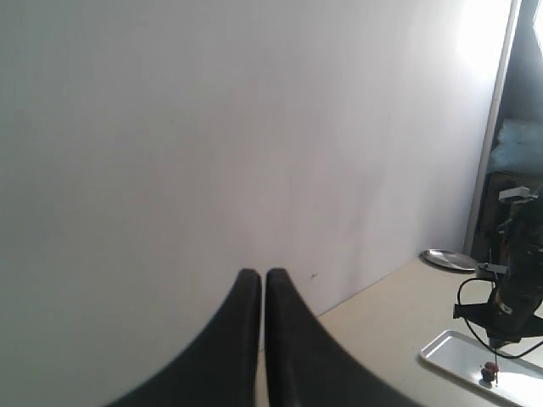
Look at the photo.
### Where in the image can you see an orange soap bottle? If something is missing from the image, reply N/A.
N/A

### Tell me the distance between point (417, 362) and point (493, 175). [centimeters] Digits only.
110.0

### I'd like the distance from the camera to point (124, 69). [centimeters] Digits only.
53.5

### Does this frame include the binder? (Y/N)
N

